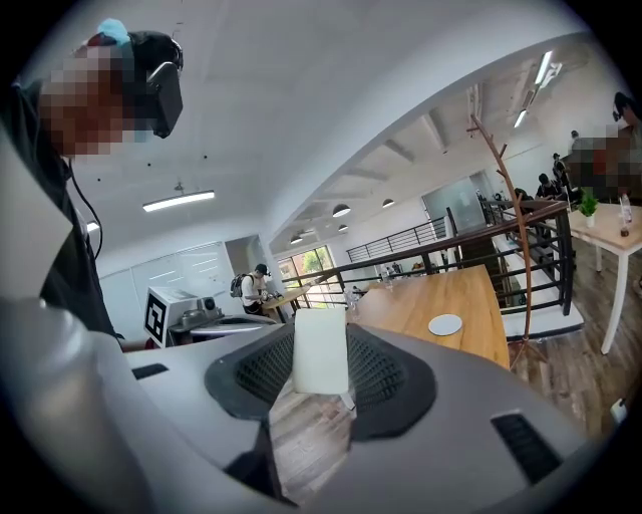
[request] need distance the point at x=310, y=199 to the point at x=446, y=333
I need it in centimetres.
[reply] 227 cm.
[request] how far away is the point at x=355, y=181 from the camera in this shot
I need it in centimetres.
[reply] 488 cm.
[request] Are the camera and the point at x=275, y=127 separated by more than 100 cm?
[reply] Yes.
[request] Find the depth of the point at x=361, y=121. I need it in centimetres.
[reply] 126 cm.
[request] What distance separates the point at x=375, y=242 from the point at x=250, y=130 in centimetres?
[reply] 652 cm.
